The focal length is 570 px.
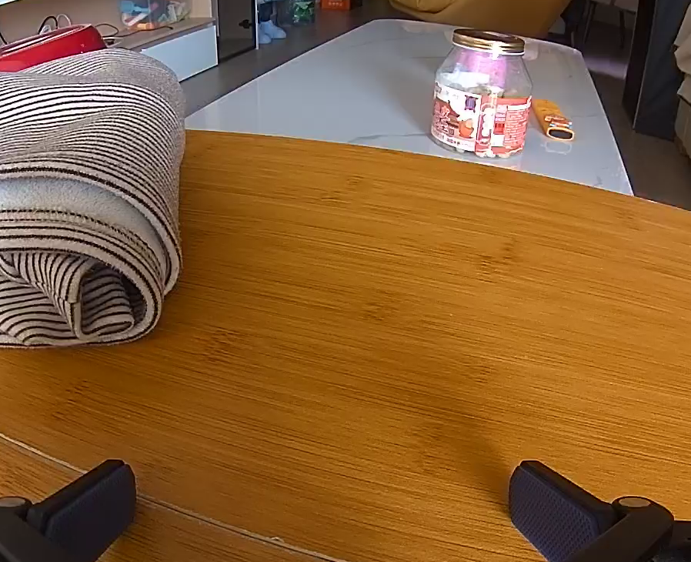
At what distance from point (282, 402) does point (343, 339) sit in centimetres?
3.6

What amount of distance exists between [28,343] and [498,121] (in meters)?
0.564

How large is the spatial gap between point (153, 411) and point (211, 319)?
48 mm

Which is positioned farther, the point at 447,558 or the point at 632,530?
the point at 447,558

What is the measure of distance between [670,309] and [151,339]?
215 mm

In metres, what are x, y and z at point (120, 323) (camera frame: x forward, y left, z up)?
(0.189, 0.078, -0.014)

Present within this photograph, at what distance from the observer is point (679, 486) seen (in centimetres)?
14.8

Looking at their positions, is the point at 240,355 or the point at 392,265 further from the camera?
the point at 392,265

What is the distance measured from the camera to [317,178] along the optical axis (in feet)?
1.028

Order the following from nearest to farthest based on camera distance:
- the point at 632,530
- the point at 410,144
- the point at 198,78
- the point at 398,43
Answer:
the point at 632,530 < the point at 410,144 < the point at 398,43 < the point at 198,78

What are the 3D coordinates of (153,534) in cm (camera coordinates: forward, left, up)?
(13.5, 5.0, -6.6)

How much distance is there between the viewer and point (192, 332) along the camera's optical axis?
0.203 meters

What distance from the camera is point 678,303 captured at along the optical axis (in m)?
0.228

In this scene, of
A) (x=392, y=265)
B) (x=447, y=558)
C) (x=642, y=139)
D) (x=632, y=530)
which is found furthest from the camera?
(x=642, y=139)

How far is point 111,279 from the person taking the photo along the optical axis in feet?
0.614

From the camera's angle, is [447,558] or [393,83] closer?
[447,558]

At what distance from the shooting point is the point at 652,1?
6.065 feet

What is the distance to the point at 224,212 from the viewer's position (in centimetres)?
27.8

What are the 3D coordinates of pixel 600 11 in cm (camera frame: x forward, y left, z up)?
(402.8, -209.3, 224.8)

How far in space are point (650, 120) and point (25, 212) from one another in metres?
2.359

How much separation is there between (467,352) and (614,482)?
0.069 metres

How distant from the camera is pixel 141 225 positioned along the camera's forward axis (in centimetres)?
18.9

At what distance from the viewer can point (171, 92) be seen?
258 millimetres
